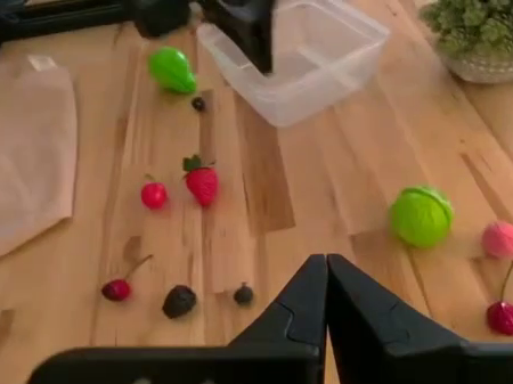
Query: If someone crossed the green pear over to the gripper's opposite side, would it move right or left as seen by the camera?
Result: right
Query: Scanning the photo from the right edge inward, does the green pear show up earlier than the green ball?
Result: no
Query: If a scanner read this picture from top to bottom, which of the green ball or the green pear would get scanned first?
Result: the green pear
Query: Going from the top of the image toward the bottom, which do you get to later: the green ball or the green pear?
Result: the green ball
